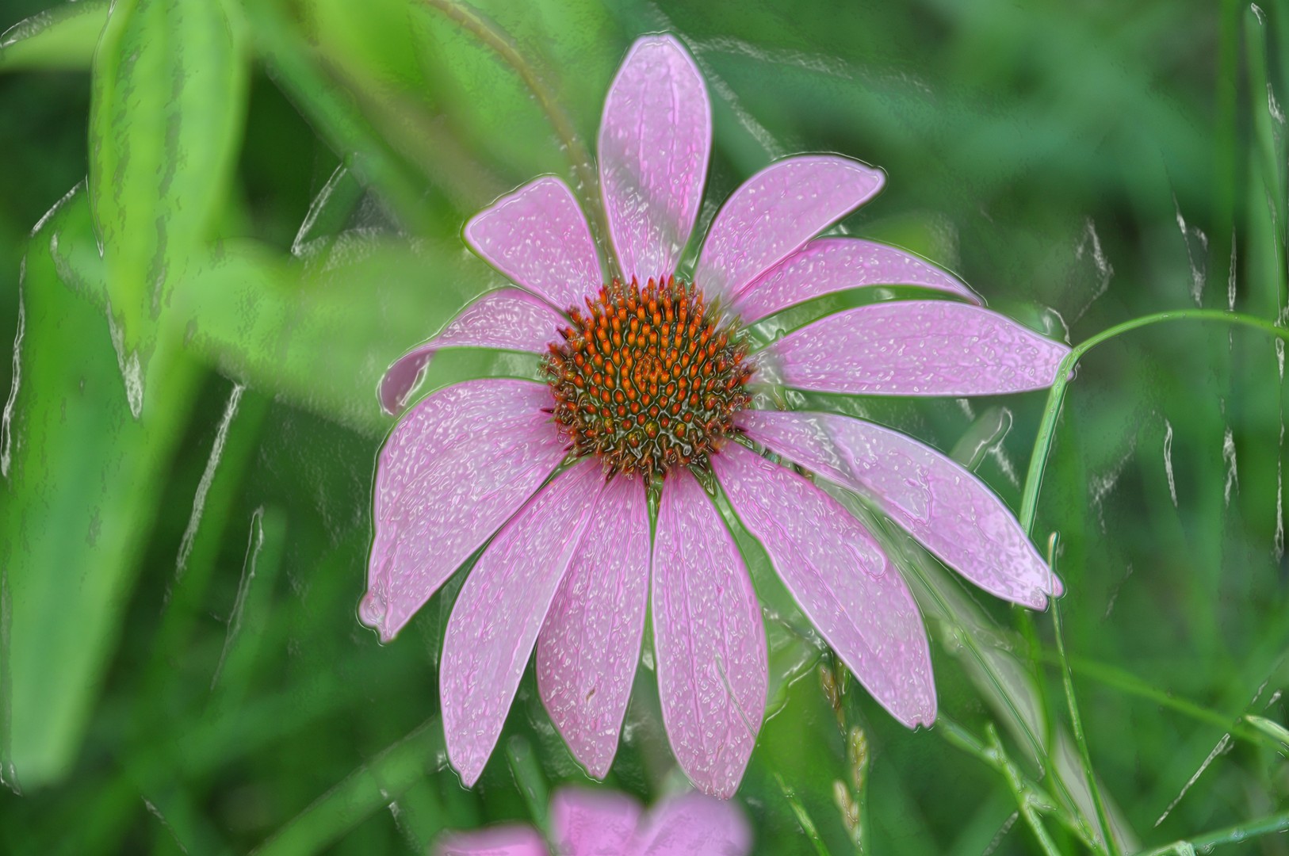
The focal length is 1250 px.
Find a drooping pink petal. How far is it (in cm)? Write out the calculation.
Pixel: (706, 638)
Endpoints: (683, 468), (724, 796)
Apparent size = sqrt((724 - 683)**2 + (796 - 468)**2) = 331 px
Physical size ~ 4.4 cm
Depth = focal length * physical size / apparent size = 1250 * 4.4 / 331 = 16.6 cm
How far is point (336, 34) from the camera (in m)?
0.19
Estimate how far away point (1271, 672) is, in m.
0.20
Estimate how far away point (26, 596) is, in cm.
18.8
